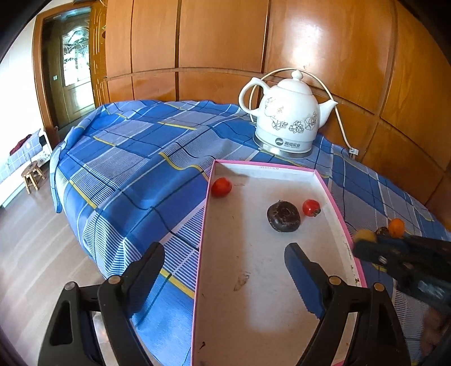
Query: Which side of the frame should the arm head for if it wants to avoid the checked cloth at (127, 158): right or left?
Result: right
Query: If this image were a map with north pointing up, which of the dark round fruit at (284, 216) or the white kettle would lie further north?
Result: the white kettle
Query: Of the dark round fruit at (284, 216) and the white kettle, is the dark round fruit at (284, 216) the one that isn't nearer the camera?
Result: no
